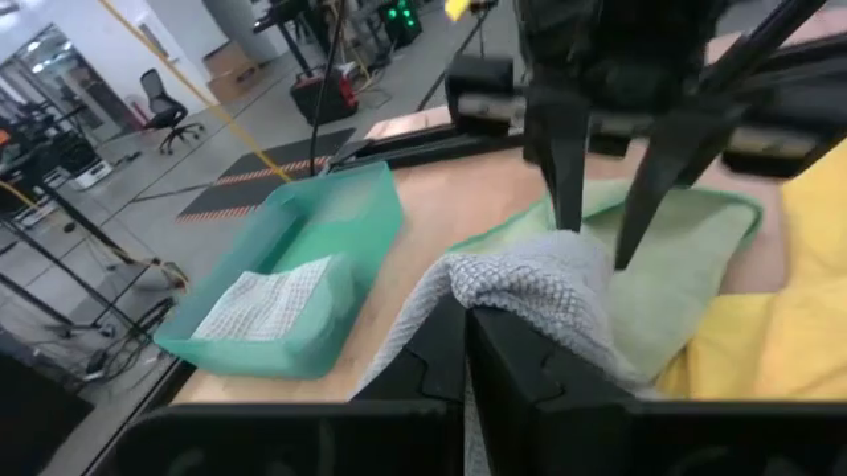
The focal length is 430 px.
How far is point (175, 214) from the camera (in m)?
3.68
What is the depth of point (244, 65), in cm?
544.8
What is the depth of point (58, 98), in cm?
490.4
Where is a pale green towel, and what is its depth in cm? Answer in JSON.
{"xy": [707, 220], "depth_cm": 30.9}
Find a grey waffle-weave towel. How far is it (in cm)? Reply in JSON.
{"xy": [539, 279], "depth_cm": 9.8}
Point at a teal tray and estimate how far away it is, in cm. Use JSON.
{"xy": [327, 216], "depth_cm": 58.1}
